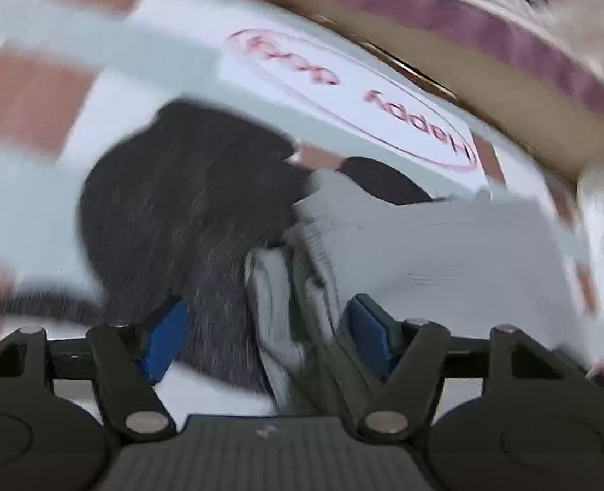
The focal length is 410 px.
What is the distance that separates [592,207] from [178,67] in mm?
686

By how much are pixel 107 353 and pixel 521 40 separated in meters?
0.482

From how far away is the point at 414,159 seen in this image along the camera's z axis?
36.4 cm

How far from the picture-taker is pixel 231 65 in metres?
0.292

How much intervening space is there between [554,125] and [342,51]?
0.334 m

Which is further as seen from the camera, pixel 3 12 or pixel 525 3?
pixel 525 3

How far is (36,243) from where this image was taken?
162 mm

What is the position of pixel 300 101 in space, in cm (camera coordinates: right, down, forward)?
(0.0, -11.5, 31.4)

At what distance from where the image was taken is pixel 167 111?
239mm

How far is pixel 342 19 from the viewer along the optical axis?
14.29 inches

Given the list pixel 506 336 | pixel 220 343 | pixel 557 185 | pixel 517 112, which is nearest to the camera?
pixel 506 336

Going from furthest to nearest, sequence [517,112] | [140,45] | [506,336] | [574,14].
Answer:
[517,112] > [574,14] > [140,45] > [506,336]

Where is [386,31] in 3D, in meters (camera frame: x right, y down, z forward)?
(0.093, -0.219, 0.374)

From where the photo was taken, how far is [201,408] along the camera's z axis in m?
0.166

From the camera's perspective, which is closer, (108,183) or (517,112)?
(108,183)

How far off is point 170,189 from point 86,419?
173mm

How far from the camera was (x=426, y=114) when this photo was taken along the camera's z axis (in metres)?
0.427

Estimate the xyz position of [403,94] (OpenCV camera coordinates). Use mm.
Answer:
(116, -165, 422)

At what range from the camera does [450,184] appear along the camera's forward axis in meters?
0.380

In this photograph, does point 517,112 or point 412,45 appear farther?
point 517,112

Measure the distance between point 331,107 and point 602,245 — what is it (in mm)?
583

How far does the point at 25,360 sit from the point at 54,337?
0.306ft

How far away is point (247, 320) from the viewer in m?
0.200
